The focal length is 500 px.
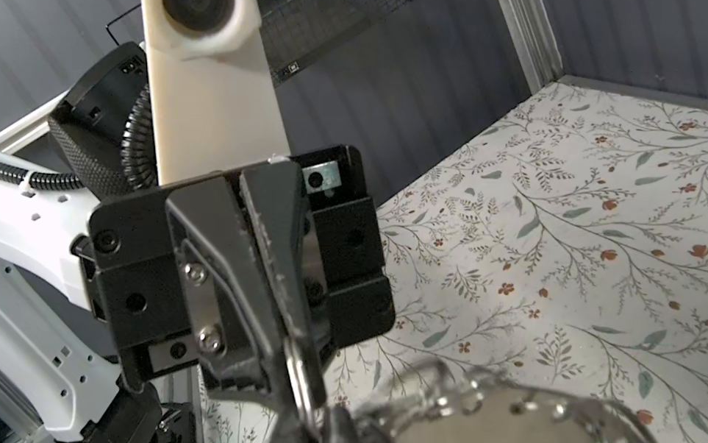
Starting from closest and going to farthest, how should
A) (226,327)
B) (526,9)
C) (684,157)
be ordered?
(226,327) < (684,157) < (526,9)

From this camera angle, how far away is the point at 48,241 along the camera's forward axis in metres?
0.301

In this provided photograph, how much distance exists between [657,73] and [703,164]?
0.675ft

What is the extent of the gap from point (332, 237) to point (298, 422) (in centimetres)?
10.5

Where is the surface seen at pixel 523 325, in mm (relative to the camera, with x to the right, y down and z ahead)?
(164, 92, 522)

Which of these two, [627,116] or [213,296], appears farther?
[627,116]

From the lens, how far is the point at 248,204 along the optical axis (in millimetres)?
154

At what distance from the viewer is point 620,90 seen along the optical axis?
73.8 cm

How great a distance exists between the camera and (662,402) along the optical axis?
41.6 cm

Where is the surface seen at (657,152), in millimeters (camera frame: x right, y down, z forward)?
(356, -81, 608)

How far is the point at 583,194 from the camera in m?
0.615

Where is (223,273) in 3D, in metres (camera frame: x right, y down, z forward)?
(-0.035, 0.012, 0.130)

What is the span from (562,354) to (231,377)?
401 mm

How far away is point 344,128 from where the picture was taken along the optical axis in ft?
2.677

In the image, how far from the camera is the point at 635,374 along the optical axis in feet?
1.440

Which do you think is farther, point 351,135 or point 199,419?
point 351,135

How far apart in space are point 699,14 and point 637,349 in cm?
40.5

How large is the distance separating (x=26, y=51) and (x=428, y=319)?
2.020 feet

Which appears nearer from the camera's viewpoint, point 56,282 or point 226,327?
point 226,327

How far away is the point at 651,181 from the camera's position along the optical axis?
58.0 cm

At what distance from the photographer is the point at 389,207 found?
0.796 meters

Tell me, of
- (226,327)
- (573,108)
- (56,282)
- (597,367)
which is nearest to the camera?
(226,327)

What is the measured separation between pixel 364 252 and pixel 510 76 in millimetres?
793
